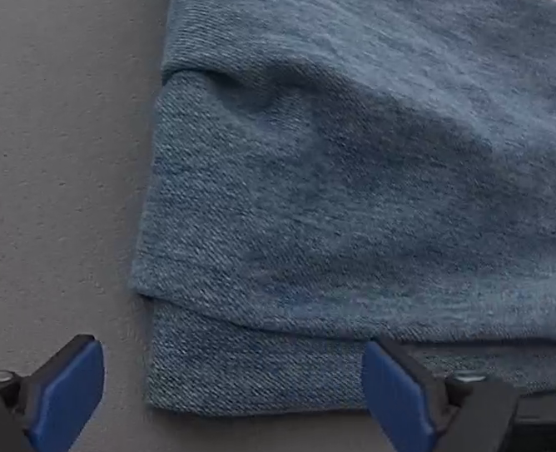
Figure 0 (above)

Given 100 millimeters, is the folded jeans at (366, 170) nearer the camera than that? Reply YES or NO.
NO
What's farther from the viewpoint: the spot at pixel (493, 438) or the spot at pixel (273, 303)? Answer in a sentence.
The spot at pixel (273, 303) is deeper.
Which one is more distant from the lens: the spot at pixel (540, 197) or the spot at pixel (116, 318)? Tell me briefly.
Probably the spot at pixel (540, 197).
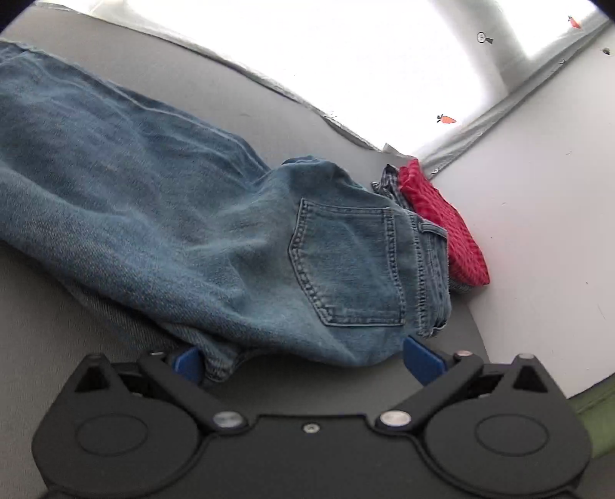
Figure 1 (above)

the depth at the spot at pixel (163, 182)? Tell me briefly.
Maybe 191 millimeters.
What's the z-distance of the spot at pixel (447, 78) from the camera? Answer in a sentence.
The spot at pixel (447, 78) sits about 517 millimeters away.
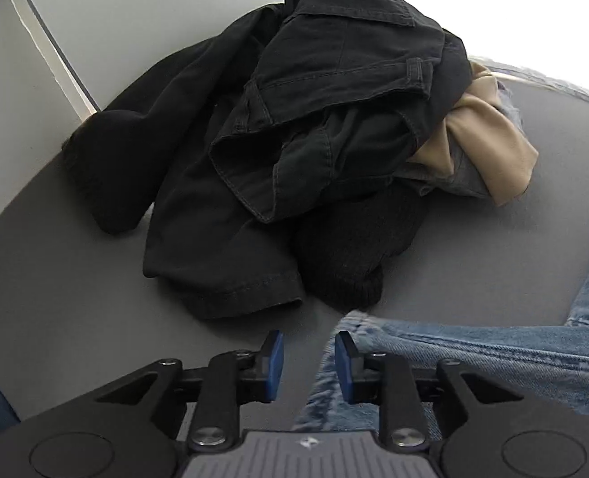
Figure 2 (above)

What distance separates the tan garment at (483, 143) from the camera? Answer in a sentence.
It's 226 millimeters away.
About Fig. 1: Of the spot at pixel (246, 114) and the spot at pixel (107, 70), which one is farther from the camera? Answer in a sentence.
The spot at pixel (246, 114), it's more distant.
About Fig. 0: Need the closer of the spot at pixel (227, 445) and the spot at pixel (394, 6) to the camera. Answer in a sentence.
Pretty sure it's the spot at pixel (227, 445).
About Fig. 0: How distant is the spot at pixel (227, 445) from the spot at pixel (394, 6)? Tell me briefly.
About 202 millimeters apart.
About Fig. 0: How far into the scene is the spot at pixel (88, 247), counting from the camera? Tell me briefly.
208 millimeters, roughly.
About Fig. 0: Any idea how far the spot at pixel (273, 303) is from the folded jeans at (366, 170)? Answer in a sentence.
It's about 61 millimeters.
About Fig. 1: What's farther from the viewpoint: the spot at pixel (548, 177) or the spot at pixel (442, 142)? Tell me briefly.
Farther: the spot at pixel (442, 142)
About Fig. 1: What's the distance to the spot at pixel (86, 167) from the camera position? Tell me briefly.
Around 138 millimeters.
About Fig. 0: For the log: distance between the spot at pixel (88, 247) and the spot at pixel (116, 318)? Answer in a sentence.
I get 26 millimeters.
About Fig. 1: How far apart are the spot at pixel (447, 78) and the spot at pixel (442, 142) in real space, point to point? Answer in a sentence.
It comes to 208 millimeters.
